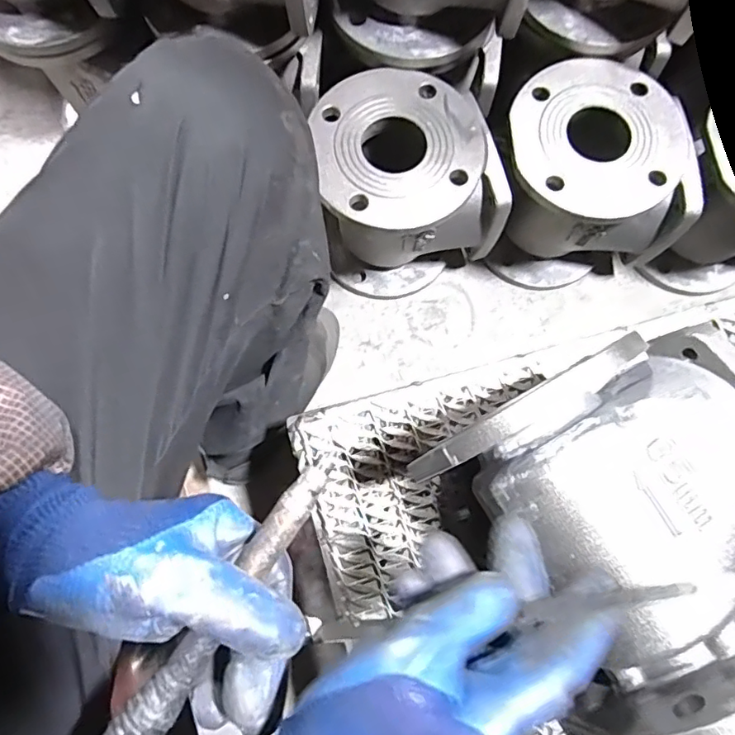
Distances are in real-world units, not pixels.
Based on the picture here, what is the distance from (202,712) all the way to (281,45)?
0.572 metres

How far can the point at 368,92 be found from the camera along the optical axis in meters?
0.543

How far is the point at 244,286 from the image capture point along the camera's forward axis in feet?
1.028

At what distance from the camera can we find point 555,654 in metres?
0.226

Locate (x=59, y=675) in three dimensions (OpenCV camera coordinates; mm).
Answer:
(-157, 157, 271)

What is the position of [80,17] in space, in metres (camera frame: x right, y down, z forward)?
(-0.286, -0.349, 0.532)

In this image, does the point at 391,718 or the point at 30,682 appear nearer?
the point at 391,718

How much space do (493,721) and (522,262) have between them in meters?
0.595

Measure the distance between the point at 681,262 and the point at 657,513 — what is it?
0.492 m

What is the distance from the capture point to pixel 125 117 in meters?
0.264

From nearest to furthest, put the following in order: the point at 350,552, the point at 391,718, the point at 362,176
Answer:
1. the point at 391,718
2. the point at 350,552
3. the point at 362,176

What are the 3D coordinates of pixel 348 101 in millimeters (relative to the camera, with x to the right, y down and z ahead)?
(-19, -270, 542)

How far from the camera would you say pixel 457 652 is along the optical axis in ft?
0.720

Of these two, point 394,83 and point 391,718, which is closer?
point 391,718

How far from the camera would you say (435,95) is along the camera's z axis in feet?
1.770

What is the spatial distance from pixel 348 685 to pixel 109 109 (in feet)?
0.942

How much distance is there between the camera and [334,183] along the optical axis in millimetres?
518

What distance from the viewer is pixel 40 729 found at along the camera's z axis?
0.259 meters

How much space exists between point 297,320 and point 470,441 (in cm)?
13.7

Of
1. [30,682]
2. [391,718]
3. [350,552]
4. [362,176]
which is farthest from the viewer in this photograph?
[362,176]

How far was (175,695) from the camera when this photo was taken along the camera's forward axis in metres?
0.239

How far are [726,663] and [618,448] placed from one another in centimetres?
12.7
